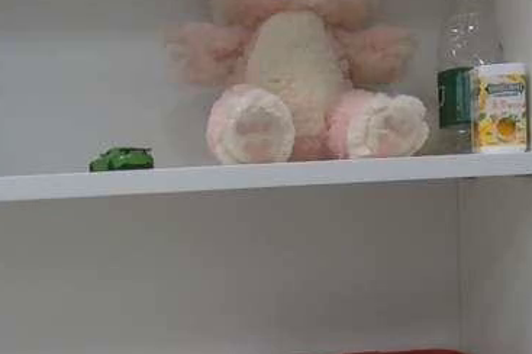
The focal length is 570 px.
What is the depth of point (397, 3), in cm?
67.5
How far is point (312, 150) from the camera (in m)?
0.554
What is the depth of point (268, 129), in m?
0.473
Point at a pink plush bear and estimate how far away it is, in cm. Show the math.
Location: (293, 48)
Edge pixels: (178, 63), (386, 26)
Span in pixels = sqrt((386 - 178)**2 + (63 - 26)**2) = 211 px
Physical span ~ 21.5 cm
Distance from the camera = focal length * physical span / span in pixels = 570 * 21.5 / 211 = 58.1 cm
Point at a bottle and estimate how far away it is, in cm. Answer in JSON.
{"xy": [470, 45], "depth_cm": 55.0}
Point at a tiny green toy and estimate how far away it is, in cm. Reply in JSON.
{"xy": [116, 158], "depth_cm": 50.6}
